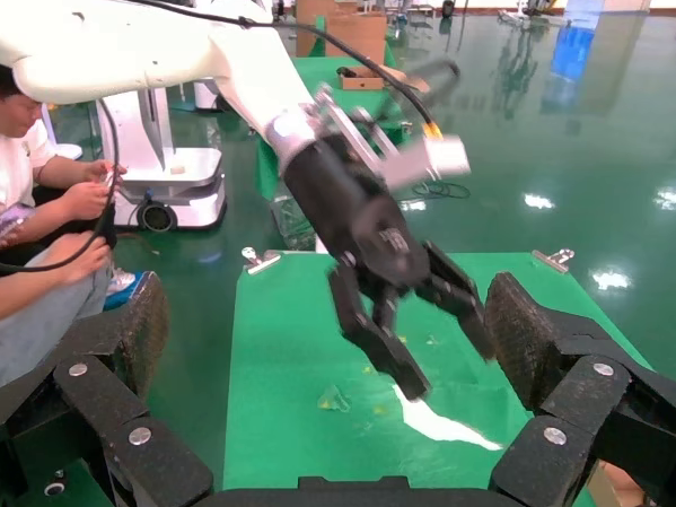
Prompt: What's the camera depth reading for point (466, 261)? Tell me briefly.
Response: The distance from the camera to point (466, 261) is 0.93 metres.

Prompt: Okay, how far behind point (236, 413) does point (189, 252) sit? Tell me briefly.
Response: The depth of point (189, 252) exceeds that of point (236, 413) by 1.65 metres.

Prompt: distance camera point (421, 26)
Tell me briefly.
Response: The camera is separated from point (421, 26) by 4.65 metres.

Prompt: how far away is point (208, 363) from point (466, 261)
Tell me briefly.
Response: Straight-line distance, point (466, 261) to point (208, 363): 1.10 metres.

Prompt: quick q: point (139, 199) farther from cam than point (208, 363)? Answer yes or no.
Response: Yes.

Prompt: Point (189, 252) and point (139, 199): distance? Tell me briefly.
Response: In the real scene, point (189, 252) and point (139, 199) are separated by 0.34 metres, point to point.

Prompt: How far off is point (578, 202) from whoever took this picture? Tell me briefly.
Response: The estimated depth of point (578, 202) from the camera is 2.50 metres.

